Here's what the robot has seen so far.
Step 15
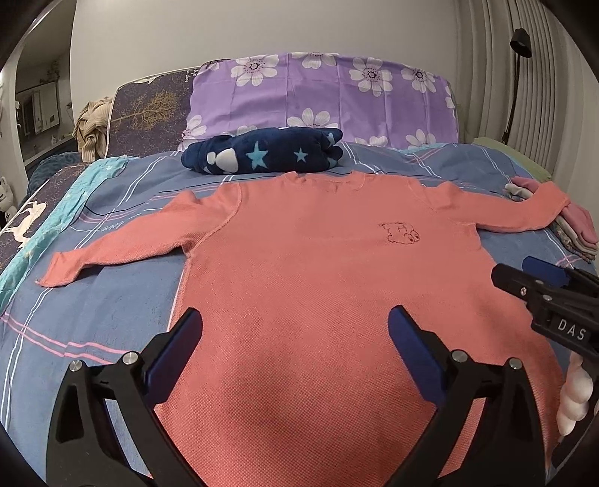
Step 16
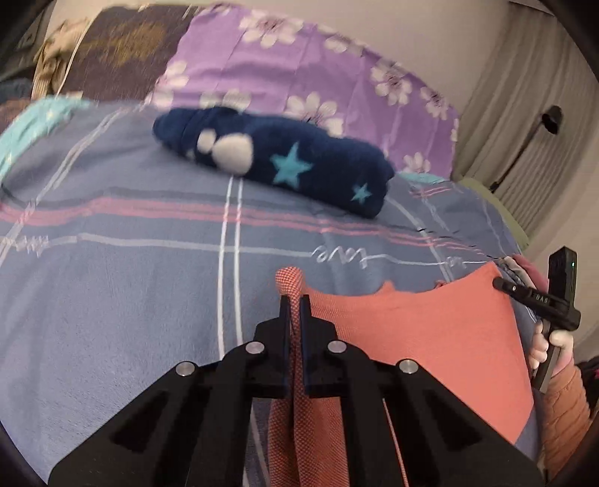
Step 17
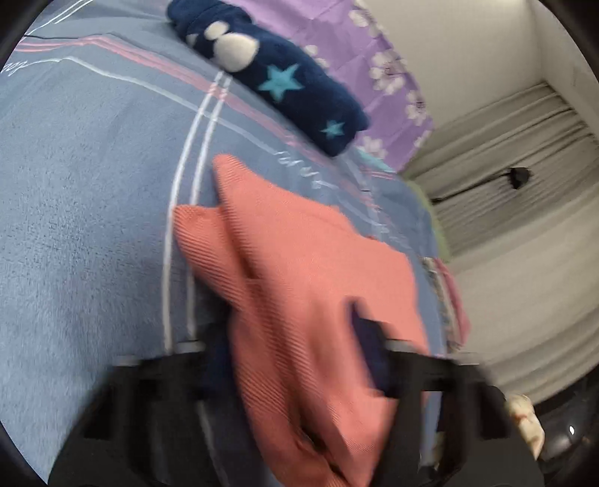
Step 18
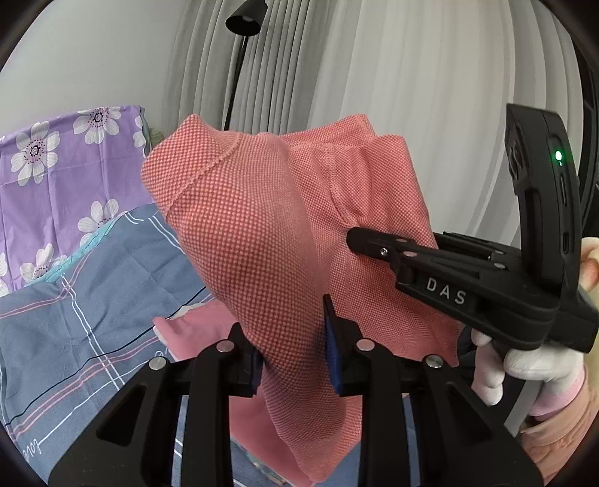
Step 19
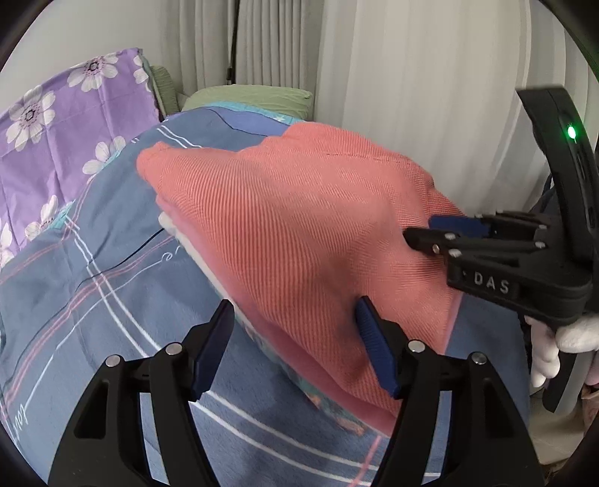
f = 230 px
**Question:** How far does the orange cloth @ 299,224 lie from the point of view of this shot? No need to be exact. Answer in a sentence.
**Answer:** The image puts the orange cloth @ 299,224 at a depth of 5 in.

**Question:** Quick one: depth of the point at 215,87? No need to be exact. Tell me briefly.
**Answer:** The point at 215,87 sits 28 in from the camera.

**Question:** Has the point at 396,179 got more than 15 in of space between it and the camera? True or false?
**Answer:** False.

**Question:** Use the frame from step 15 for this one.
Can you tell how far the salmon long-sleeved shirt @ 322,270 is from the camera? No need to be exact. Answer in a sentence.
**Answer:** Looking through the camera, the salmon long-sleeved shirt @ 322,270 is about 9 in away.

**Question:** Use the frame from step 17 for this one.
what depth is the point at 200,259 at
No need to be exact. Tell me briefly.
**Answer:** The depth at the point at 200,259 is 4 in.

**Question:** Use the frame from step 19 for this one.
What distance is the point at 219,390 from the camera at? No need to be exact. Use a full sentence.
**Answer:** The distance from the camera to the point at 219,390 comes out to 5 in.

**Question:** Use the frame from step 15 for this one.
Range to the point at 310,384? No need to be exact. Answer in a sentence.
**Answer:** Measured from the camera, the point at 310,384 is 5 in away.

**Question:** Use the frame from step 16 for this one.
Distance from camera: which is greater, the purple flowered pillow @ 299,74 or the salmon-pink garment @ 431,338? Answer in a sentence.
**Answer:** Measured from the camera, the farther of the purple flowered pillow @ 299,74 and the salmon-pink garment @ 431,338 is the purple flowered pillow.

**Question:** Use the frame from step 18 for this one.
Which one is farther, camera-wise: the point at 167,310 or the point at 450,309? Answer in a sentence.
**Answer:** For the point at 167,310 versus the point at 450,309, the deeper object is the point at 167,310.

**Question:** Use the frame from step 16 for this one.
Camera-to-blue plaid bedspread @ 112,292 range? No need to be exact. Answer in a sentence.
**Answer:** Seen from the camera, the blue plaid bedspread @ 112,292 lies at a depth of 5 in.

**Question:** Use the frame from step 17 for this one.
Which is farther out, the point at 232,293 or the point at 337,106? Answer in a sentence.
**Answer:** Of the point at 232,293 and the point at 337,106, the one with the larger depth is the point at 337,106.

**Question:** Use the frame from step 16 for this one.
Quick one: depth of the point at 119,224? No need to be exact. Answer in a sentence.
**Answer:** The z-distance from the camera to the point at 119,224 is 7 in.

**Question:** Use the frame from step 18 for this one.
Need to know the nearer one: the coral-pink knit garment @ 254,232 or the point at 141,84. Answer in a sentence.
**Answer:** In the depth comparison of the coral-pink knit garment @ 254,232 and the point at 141,84, the closer one is the coral-pink knit garment @ 254,232.

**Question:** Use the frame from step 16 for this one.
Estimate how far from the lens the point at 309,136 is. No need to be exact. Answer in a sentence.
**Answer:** The distance from the camera to the point at 309,136 is 11 in.

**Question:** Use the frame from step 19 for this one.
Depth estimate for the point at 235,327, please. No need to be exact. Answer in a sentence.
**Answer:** The camera is separated from the point at 235,327 by 6 in.

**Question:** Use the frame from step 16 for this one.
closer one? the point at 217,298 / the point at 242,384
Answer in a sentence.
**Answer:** Between the point at 217,298 and the point at 242,384, the one more in the foreground is the point at 242,384.

